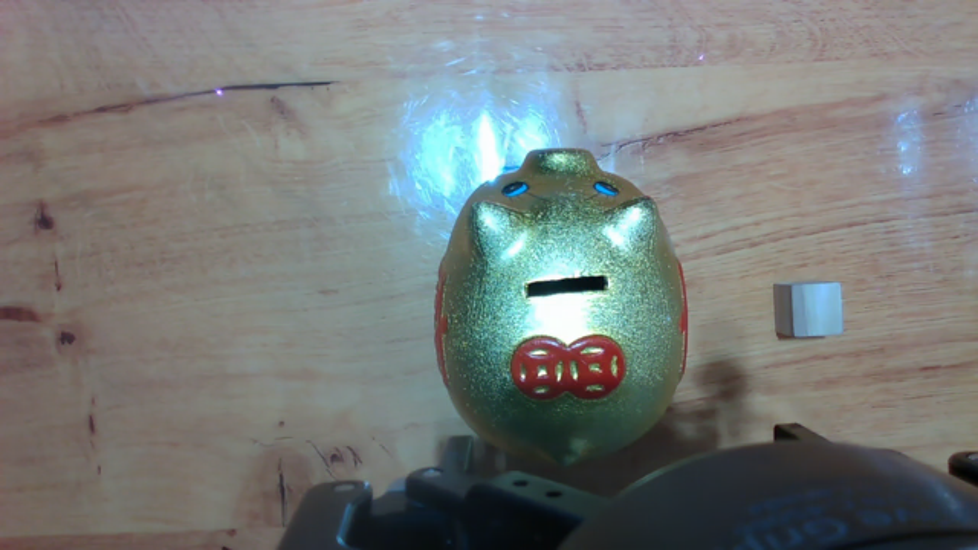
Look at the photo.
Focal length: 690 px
the tiny wooden cube camera distance (mm):
395
the gold piggy bank depth from viewpoint (mm):
308
the gold piggy bank_width (mm):
121
3D distance between the tiny wooden cube at pixel x=806, y=300 and the gold piggy bank at pixel x=561, y=295 (mm):
171
